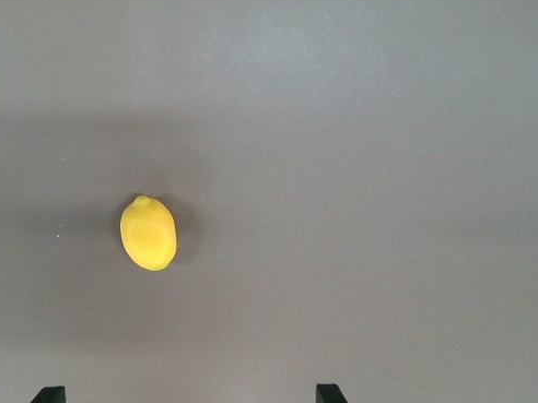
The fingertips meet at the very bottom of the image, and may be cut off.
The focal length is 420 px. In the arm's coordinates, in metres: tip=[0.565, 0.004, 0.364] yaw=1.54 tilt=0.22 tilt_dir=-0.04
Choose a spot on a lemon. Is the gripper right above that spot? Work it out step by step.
Lemon: pixel (147, 225)
Spot straight below the gripper: (206, 189)
Offset right in the picture ~ -0.066 m
Offset up in the picture ~ -0.028 m
Picture right, in the arm's axes = (cos(yaw), sin(yaw)) = (cos(1.54), sin(1.54)) = (0.031, 1.000)
Picture up, in the arm's axes = (-sin(yaw), cos(yaw)) = (-1.000, 0.031)
Move = offset right * picture right + offset up * picture up = -0.066 * (0.031, 1.000) + (-0.028) * (-1.000, 0.031) = (0.026, -0.067) m
Target = tip + move = (0.565, 0.004) + (0.026, -0.067) = (0.591, -0.063) m
Length of the move = sqrt(0.026**2 + (-0.067)**2) = 0.072 m
Lined up (within 0.02 m)? 0.072 >= 0.02, so no
